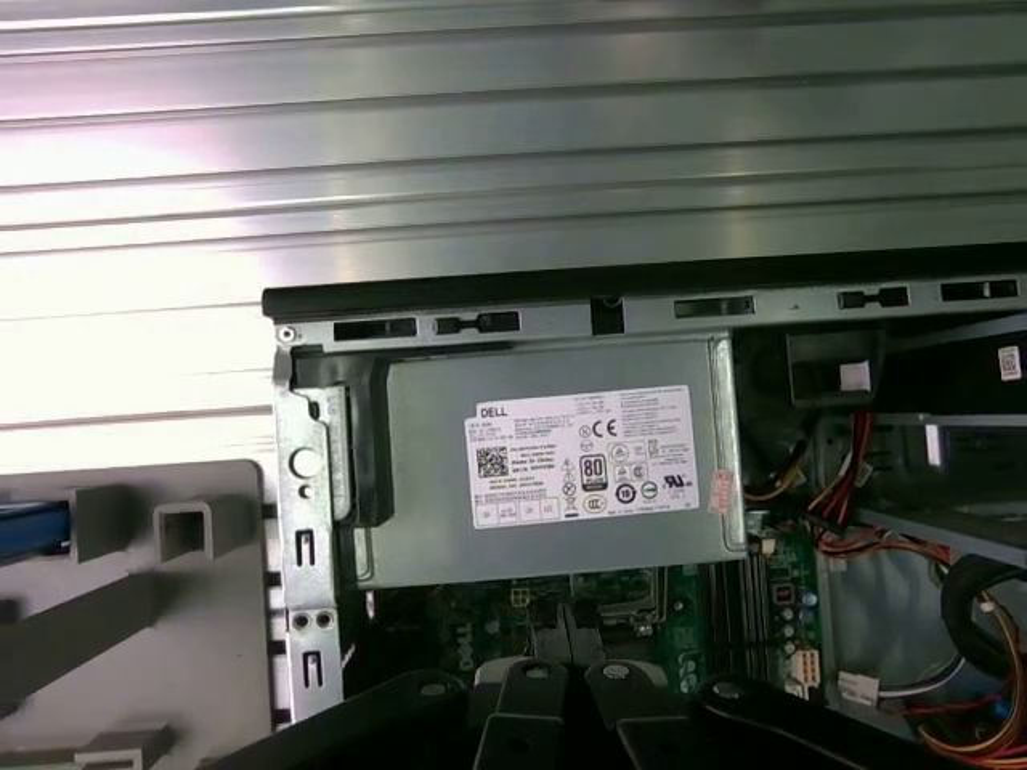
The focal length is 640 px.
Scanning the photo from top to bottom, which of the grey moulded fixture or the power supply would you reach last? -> the grey moulded fixture
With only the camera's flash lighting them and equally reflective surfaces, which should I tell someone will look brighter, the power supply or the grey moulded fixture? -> the power supply
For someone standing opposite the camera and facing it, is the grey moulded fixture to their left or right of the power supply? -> right
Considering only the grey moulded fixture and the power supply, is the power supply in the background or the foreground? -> the foreground
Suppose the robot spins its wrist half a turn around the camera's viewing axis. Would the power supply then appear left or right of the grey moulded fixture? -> left
